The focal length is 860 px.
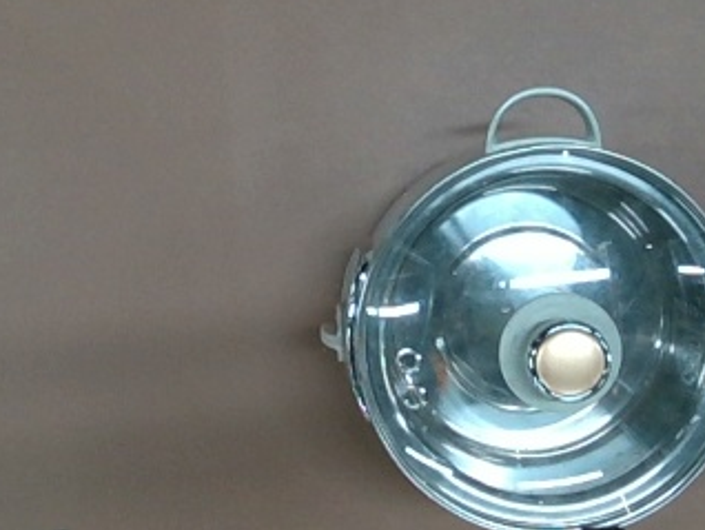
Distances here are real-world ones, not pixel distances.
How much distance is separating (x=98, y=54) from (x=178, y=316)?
0.207 m

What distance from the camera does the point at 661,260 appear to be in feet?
1.861

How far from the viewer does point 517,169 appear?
524mm

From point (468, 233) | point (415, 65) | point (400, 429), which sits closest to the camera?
point (400, 429)

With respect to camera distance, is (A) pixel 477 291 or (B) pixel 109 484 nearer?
(A) pixel 477 291

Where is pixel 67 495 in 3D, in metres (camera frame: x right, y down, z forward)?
(-0.221, 0.179, 0.681)

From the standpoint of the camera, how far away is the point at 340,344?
1.927 feet

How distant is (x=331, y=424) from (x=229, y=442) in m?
0.080

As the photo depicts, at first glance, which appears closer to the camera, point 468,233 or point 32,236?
point 468,233

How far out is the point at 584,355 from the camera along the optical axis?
476 mm

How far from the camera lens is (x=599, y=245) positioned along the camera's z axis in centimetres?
60.1

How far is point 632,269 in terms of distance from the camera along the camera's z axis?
1.938 feet

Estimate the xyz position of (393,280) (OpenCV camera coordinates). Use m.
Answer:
(0.027, 0.010, 0.552)

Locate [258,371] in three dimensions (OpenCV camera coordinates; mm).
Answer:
(-72, 81, 667)

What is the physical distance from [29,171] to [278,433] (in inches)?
10.86

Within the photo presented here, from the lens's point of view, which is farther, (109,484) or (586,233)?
(109,484)

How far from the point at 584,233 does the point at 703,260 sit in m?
0.090

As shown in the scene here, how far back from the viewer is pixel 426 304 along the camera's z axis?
0.593 metres

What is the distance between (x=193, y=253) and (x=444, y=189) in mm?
231

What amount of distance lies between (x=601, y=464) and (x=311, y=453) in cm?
22.1

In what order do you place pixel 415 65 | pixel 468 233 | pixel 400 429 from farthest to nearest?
1. pixel 415 65
2. pixel 468 233
3. pixel 400 429

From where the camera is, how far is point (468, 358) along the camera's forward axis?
601 millimetres

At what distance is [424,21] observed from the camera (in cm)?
63.9
